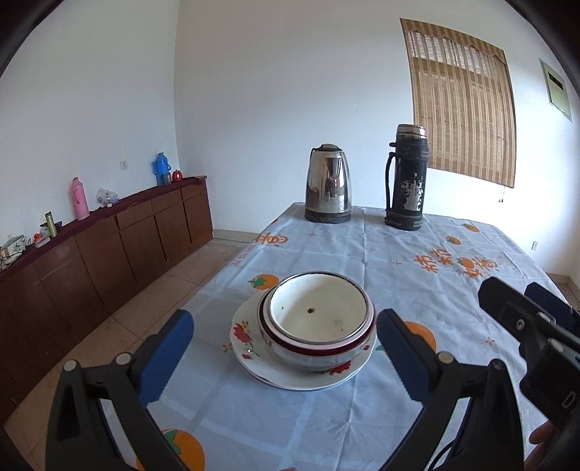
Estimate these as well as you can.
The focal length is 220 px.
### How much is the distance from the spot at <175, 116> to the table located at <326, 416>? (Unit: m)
The distance is about 2.988 metres.

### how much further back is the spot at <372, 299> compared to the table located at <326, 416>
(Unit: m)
by 0.170 metres

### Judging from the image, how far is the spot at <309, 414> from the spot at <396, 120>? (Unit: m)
My estimate is 2.011 metres.

